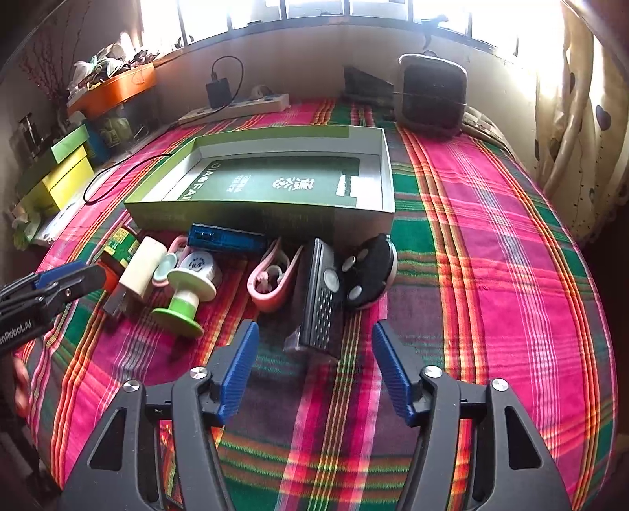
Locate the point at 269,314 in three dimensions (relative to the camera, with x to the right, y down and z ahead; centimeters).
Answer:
(-2.6, 3.0, 14.1)

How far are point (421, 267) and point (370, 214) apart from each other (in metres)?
0.052

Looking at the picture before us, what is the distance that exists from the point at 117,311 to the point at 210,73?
1.985 ft

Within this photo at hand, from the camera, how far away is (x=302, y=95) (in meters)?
0.466

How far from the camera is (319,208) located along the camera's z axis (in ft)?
0.482

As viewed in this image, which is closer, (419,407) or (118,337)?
(419,407)

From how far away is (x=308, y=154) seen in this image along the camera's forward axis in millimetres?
258

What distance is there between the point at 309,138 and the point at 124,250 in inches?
8.67

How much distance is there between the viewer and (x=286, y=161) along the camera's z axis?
0.252 metres

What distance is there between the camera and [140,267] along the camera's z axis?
0.131 m

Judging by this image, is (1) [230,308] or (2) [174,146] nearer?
(1) [230,308]

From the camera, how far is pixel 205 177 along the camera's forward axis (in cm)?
24.9

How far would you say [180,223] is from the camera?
184mm

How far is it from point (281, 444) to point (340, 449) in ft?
0.095

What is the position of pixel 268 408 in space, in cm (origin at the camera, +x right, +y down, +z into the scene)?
(-2.3, 7.4, 10.6)

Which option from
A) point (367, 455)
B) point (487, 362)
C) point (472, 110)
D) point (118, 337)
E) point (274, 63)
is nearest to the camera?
point (367, 455)

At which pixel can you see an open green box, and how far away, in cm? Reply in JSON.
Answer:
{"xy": [275, 189], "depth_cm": 21.8}

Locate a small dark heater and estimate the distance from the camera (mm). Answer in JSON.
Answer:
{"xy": [431, 94], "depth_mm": 263}

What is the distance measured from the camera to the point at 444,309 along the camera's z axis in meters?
0.133

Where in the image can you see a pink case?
[271, 283]
